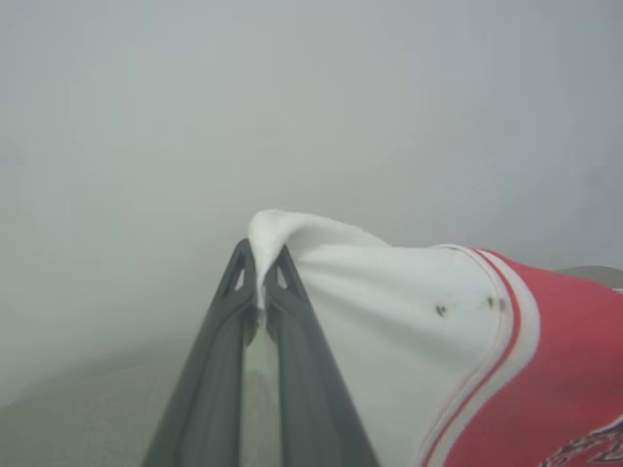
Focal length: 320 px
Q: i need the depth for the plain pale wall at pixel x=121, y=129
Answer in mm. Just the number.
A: 405
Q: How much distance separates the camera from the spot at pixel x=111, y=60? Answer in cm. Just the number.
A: 36.6
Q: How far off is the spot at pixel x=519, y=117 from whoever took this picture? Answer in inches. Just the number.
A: 22.5
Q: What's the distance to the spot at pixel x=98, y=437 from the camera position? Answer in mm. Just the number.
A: 350
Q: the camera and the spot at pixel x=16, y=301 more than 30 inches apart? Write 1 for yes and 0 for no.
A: 0
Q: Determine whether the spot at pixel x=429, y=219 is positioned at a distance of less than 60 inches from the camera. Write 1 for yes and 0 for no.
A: 1
